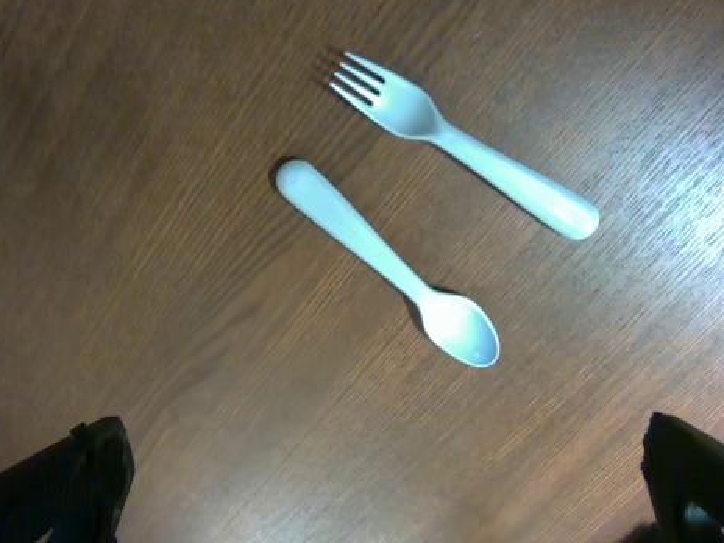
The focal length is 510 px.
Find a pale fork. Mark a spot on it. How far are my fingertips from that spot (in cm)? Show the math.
Where the fingertips would meet: at (373, 446), depth ≈ 9.5 cm
Pale fork: at (395, 103), depth ≈ 25.1 cm
Ahead = object depth − fingertip depth = 25.1 − 9.5 = 15.6 cm
Right of the fingertips ≈ 1.1 cm
Down from the fingertips ≈ -11.2 cm
Distance = √(ahead² + right² + down²) = √(15.6² + 1.1² + (-11.2)²) = 19.2 cm
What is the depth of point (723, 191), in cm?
27.5
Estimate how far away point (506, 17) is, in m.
0.243
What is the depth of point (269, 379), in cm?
31.1
